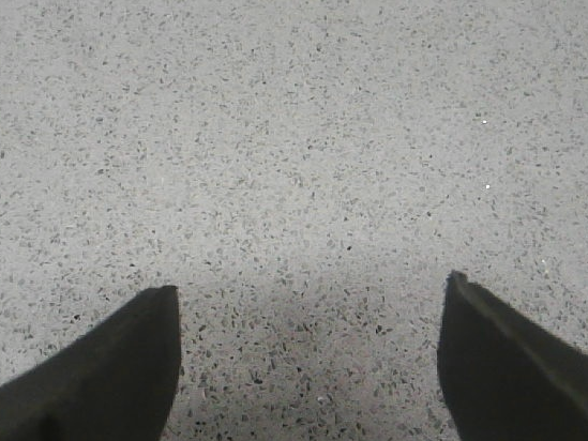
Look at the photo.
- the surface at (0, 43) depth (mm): 289
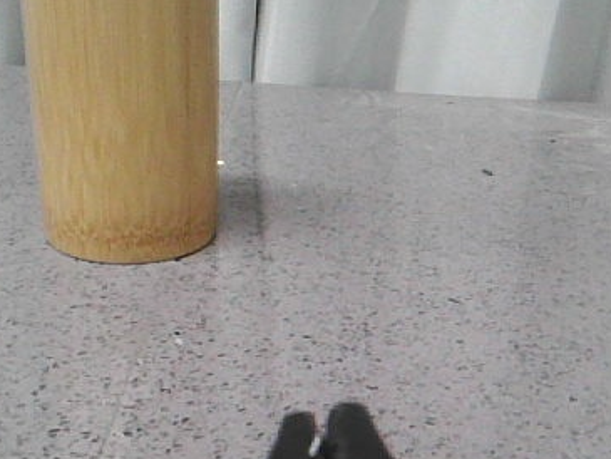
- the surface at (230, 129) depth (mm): 544
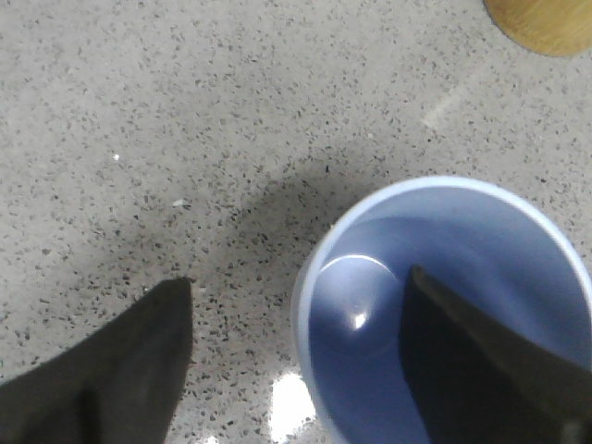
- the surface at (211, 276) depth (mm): 212
